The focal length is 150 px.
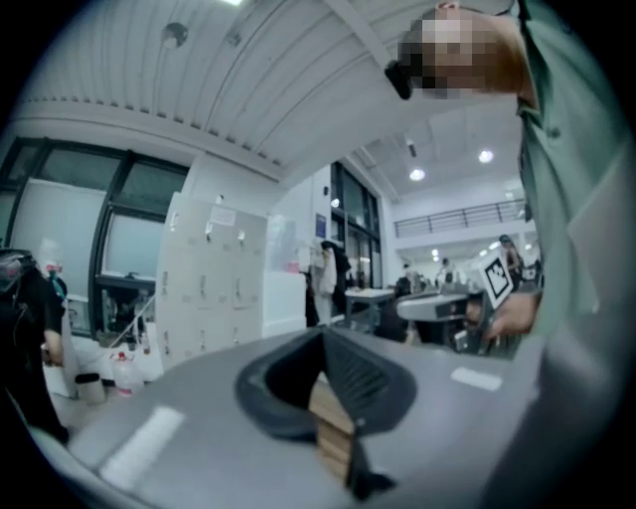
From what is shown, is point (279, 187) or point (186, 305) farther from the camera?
point (279, 187)

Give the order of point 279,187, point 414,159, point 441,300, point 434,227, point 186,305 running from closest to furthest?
point 441,300 < point 186,305 < point 279,187 < point 414,159 < point 434,227

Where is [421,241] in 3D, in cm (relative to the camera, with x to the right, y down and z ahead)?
(431.5, -58.3, 547.4)

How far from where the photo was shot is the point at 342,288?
2376mm

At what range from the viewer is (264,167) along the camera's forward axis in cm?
185.3

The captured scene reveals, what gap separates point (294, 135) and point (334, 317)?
313.6 centimetres

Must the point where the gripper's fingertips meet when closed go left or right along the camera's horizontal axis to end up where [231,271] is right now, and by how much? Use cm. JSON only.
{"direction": "left", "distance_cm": 76.0}

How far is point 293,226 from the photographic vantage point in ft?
6.029

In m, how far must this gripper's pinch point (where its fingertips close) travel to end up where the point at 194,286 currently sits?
1.291

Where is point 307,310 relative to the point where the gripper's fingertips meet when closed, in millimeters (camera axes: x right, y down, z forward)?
(-155, 700, 1823)

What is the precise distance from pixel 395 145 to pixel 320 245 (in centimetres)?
437.6

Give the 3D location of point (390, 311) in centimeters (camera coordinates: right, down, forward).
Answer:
(80.5, 63.9, 152.2)

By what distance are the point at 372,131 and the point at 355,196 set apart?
3.691 metres

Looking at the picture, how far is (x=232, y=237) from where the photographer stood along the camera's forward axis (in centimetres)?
120.4

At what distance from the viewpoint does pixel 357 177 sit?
476.1cm

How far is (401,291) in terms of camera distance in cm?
414.1

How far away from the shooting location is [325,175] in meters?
2.990

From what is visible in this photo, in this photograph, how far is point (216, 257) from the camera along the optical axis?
3.584ft

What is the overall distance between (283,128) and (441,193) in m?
6.706

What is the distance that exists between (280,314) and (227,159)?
6.665 feet

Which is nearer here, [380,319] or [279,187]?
[380,319]

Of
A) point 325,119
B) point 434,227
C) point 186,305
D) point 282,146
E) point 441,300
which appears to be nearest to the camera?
point 441,300

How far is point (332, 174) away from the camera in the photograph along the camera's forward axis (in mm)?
3910

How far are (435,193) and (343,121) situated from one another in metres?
6.185

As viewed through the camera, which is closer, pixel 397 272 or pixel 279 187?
pixel 279 187

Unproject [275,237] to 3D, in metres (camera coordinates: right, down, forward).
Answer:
(-0.482, -0.202, 1.634)

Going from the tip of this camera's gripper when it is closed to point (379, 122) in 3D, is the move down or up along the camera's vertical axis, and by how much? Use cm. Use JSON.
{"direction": "up", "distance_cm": 131.3}
